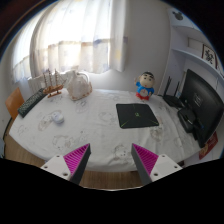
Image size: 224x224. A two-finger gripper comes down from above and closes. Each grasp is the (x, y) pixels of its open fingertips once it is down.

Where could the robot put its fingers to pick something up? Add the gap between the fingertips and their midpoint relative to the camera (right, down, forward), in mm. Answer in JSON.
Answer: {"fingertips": [[51, 120], [65, 119]], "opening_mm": 88, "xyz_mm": [-299, 48, 418]}

